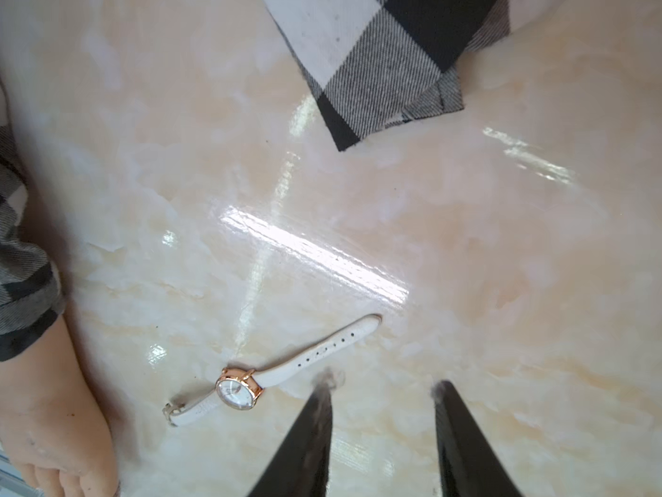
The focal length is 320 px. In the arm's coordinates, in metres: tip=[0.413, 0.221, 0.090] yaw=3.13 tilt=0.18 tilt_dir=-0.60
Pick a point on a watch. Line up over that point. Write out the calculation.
Watch: at (240, 385)
Spot straight below the gripper: (401, 274)
Gap right in the picture ≈ -0.108 m
Gap up in the picture ≈ -0.092 m
Picture right, in the arm's axes = (cos(yaw), sin(yaw)) = (cos(3.13), sin(3.13)) = (-1.000, 0.012)
Picture up, in the arm's axes = (-sin(yaw), cos(yaw)) = (-0.012, -1.000)
Move = gap right × picture right + gap up × picture up = -0.108 × (-1.000, 0.012) + (-0.092) × (-0.012, -1.000) = (0.109, 0.091) m
New position = tip + move = (0.413, 0.221) + (0.109, 0.091) = (0.522, 0.312) m
Length of the move = √(0.109² + 0.091²) = 0.142 m
Already lined up (within 0.02 m)? 0.142 ≥ 0.02, so no
